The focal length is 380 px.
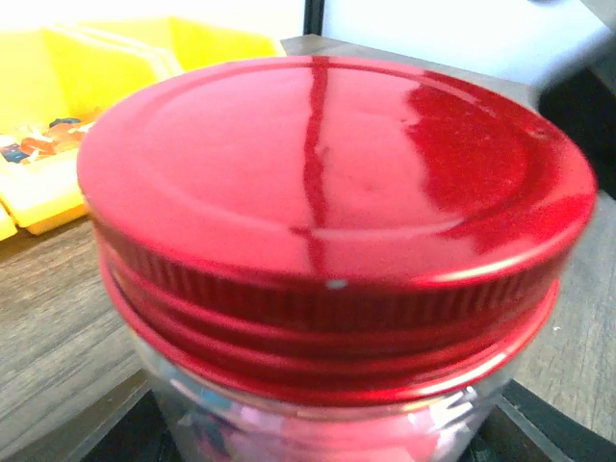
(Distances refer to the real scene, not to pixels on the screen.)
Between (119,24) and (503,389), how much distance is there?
0.407m

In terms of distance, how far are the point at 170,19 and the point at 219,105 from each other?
0.383 metres

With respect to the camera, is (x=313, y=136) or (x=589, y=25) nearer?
(x=313, y=136)

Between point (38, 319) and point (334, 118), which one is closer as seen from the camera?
point (334, 118)

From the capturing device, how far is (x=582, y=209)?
0.050 m

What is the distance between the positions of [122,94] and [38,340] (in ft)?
0.612

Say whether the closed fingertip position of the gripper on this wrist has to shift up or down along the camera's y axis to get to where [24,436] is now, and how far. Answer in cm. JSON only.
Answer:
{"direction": "down", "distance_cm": 3.6}

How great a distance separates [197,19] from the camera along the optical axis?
1.190 ft

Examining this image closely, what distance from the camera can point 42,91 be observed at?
31.1 centimetres

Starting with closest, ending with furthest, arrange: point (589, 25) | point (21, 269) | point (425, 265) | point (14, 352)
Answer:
point (425, 265), point (14, 352), point (21, 269), point (589, 25)

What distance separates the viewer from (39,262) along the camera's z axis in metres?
0.198

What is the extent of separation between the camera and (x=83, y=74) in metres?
0.291

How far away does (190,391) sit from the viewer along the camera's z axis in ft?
0.175

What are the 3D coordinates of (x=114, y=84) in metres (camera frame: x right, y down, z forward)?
(-0.145, -0.110, 0.273)

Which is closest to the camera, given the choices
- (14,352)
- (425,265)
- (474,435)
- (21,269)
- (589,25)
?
(425,265)

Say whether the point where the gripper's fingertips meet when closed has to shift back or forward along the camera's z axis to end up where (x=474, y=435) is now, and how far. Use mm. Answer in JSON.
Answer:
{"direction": "back", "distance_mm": 28}

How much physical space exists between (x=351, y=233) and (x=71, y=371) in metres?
0.158

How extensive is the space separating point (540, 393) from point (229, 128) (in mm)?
171

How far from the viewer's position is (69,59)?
291mm

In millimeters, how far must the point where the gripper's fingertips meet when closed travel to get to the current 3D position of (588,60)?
110

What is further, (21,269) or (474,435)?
(21,269)

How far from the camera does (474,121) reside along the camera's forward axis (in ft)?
0.228

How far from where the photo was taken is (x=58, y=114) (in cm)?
32.6

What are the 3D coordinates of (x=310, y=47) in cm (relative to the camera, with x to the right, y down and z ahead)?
(-0.3, -33.0, 66.4)

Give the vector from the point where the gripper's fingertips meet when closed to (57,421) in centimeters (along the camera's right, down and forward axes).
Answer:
(-9.3, 3.3, 4.1)

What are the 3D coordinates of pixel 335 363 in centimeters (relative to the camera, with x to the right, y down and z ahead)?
(0.3, 1.5, 4.4)

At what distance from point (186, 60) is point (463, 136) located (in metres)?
0.393
